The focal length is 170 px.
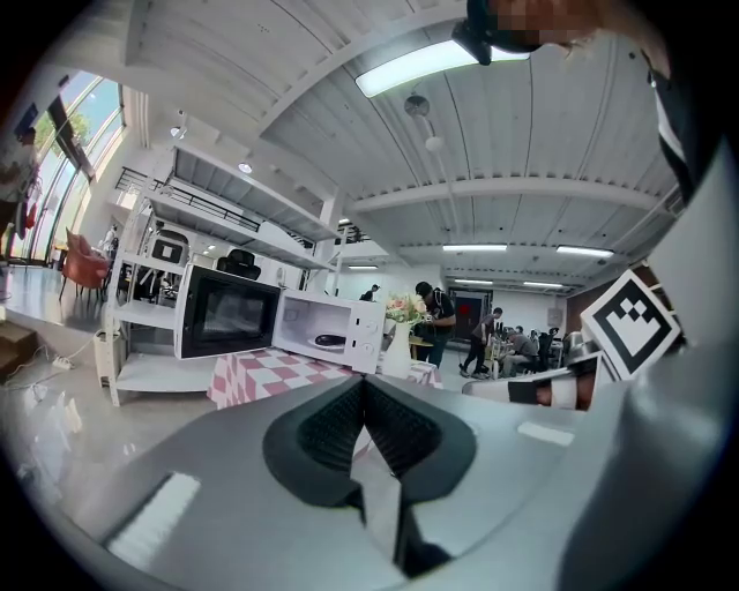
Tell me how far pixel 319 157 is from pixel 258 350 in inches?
98.14

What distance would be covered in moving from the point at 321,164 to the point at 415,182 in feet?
4.471

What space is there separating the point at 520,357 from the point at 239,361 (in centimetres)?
394.0

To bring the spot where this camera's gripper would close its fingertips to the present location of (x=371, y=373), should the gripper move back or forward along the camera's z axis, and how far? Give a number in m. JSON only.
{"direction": "forward", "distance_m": 0.433}

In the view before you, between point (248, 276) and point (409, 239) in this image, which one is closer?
point (248, 276)

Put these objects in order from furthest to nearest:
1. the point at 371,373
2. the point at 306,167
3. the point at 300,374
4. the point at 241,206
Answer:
the point at 306,167
the point at 241,206
the point at 371,373
the point at 300,374

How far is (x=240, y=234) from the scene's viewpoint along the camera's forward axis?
4.008 feet

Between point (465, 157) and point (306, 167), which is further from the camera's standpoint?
point (306, 167)

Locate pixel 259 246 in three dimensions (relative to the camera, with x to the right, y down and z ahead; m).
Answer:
(-1.033, -0.406, 1.501)

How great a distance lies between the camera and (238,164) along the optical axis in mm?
3014

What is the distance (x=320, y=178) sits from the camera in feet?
7.483

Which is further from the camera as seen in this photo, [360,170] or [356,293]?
[356,293]

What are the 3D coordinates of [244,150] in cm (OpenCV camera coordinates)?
(-265.1, -299.6, 270.0)

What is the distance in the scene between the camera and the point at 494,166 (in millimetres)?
1557

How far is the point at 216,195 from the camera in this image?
1.312 m

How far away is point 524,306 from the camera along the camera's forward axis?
3842 millimetres

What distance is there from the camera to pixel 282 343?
24.46 inches

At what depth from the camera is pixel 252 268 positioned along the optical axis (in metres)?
1.758

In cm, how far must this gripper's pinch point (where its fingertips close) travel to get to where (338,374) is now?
48.1

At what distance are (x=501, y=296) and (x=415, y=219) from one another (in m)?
3.463

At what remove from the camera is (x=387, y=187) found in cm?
244.3

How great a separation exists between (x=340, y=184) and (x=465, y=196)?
1933 millimetres

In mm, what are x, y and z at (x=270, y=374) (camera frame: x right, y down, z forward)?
(-261, 235, 412)

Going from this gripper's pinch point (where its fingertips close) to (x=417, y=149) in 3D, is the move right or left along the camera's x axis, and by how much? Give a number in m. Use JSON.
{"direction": "right", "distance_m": 0.578}

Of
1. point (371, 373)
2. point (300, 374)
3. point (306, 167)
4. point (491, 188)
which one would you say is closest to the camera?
point (300, 374)

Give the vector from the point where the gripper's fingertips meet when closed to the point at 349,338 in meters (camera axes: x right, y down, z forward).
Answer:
(-0.069, 0.123, 0.485)

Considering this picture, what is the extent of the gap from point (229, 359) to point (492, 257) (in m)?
4.848
